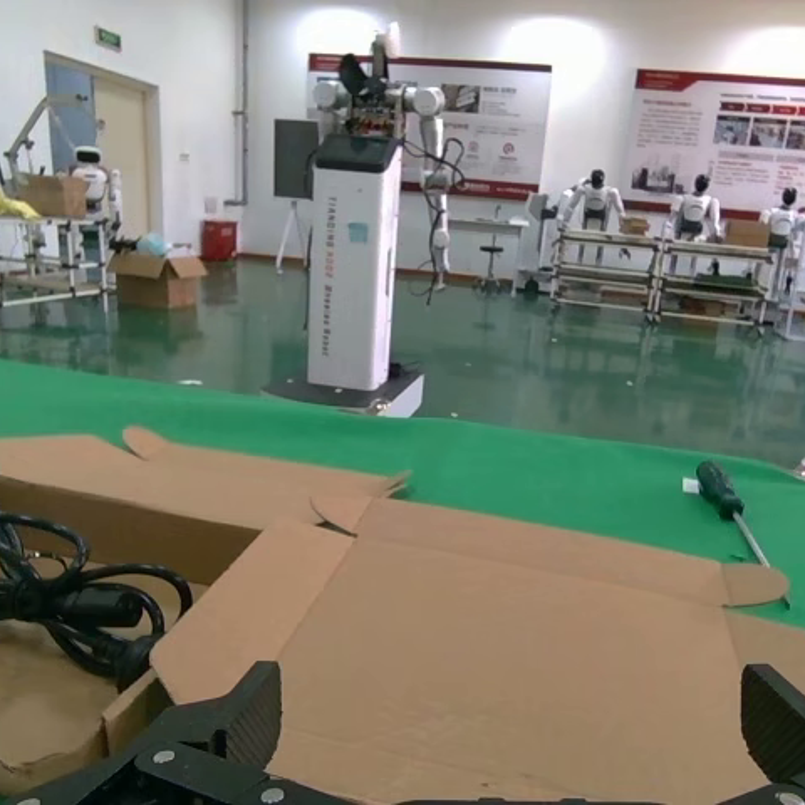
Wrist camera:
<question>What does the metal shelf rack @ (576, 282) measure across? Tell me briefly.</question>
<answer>Around 91 cm across.</answer>
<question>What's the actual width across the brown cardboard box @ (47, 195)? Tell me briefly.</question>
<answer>Roughly 27 cm.</answer>
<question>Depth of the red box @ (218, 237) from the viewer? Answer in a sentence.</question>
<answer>The camera is 654 cm from the red box @ (218, 237).</answer>
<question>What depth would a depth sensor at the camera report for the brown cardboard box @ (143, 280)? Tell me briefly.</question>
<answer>503 cm from the camera.</answer>
